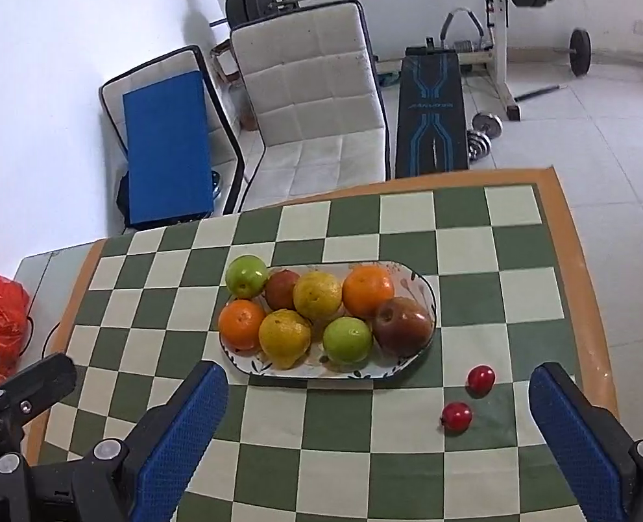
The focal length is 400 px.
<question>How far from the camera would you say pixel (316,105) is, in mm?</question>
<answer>The depth is 1168 mm.</answer>
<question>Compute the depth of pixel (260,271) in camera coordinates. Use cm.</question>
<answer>The depth is 51.0 cm.</answer>
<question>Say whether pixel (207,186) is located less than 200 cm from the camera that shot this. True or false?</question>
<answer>True</answer>
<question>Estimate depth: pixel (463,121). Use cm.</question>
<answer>152.5 cm or so.</answer>
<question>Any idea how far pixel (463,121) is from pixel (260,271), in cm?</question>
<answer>About 135.1 cm apart.</answer>
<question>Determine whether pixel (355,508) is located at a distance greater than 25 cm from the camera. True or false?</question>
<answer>True</answer>
